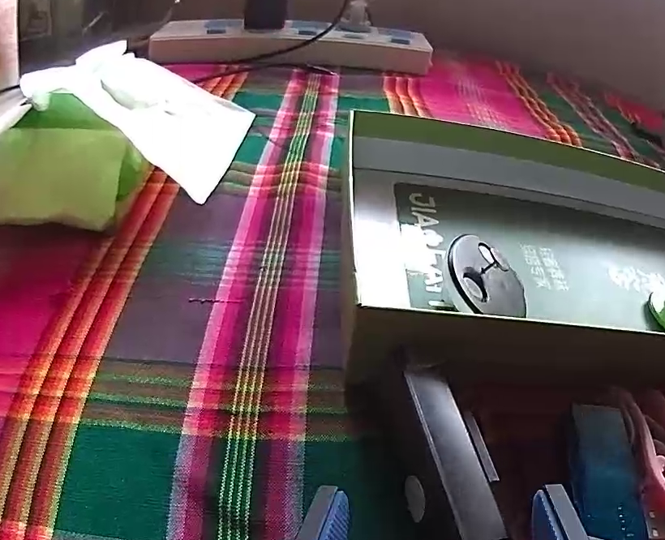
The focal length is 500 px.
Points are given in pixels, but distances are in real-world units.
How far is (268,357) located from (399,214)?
0.343 feet

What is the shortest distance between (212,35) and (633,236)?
1.241ft

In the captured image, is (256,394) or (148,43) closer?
(256,394)

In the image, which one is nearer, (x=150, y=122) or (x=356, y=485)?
(x=356, y=485)

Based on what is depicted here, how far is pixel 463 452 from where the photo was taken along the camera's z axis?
119 millimetres

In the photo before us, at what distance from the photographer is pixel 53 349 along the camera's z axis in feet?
0.548

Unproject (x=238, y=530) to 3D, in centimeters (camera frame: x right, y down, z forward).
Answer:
(-2.9, 6.9, 12.3)

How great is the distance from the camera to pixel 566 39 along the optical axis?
0.532m

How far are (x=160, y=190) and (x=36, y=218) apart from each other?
6.7cm

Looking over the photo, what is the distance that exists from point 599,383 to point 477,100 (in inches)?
12.06

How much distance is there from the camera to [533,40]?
1.781ft

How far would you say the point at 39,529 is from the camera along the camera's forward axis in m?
0.116

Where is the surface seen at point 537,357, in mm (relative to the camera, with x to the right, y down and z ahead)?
(67, 28, 152)

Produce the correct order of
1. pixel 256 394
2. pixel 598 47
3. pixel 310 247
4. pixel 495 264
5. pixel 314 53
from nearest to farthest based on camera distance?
pixel 256 394 < pixel 495 264 < pixel 310 247 < pixel 314 53 < pixel 598 47

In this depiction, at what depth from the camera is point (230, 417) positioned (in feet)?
0.497

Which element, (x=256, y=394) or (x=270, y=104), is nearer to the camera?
(x=256, y=394)

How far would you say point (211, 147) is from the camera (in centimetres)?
26.2

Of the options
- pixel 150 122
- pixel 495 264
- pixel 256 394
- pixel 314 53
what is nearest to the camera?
pixel 256 394

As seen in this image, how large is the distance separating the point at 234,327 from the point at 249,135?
0.158 metres

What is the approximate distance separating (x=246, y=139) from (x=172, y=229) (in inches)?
3.70

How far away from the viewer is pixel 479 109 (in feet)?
1.256

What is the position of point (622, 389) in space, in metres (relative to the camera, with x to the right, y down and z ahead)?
(0.100, 0.039, 0.149)

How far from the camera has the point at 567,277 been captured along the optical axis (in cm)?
21.7
